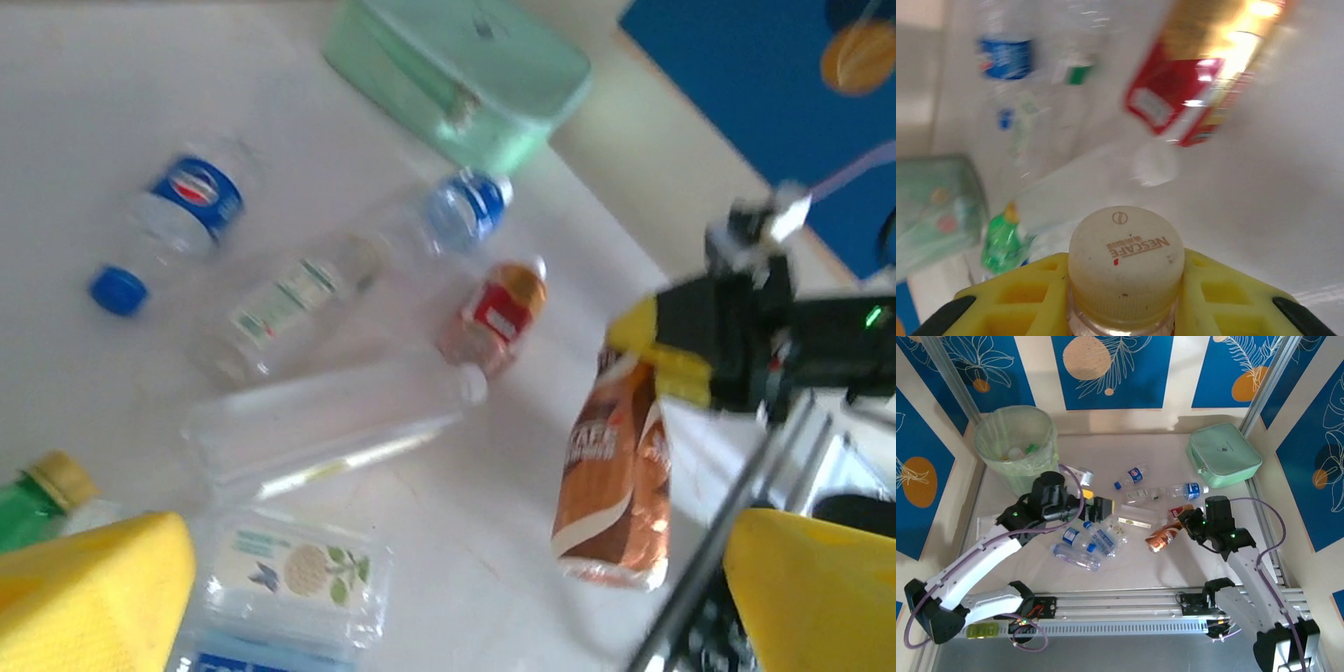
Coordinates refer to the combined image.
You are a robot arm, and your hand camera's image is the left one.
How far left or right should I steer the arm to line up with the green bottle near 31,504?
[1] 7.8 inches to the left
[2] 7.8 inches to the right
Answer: [1]
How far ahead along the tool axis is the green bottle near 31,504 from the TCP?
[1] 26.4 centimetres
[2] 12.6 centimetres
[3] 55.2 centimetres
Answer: [2]
